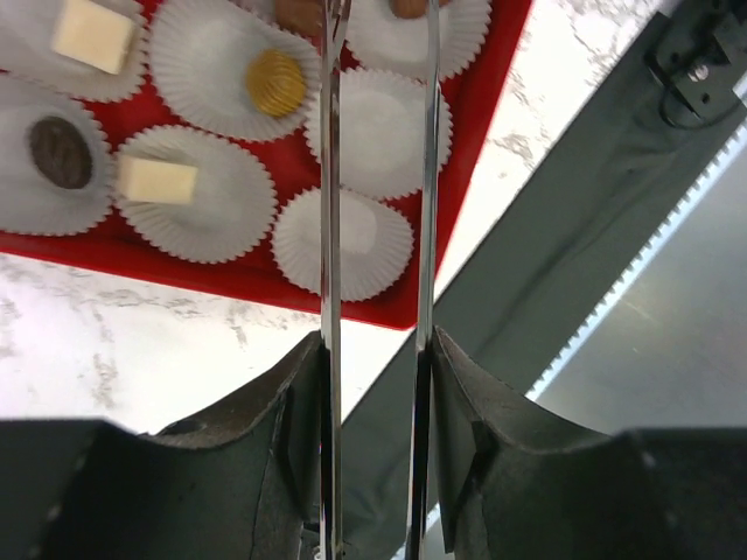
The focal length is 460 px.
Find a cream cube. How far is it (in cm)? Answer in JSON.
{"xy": [91, 34], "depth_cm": 20.9}
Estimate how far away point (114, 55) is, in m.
0.213
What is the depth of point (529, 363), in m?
0.356
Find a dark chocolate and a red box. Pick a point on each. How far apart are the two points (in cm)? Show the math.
Dark chocolate: pixel (61, 154), depth ≈ 22.6 cm
Red box: pixel (112, 250), depth ≈ 22.7 cm
Offset in the image plane ≈ 5.4 cm
Depth offset = 22.7 - 22.6 = 0.1 cm
Distance = sqrt(offset in the image plane^2 + depth offset^2) = sqrt(5.4^2 + 0.1^2) = 5.4 cm
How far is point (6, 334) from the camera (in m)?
0.261
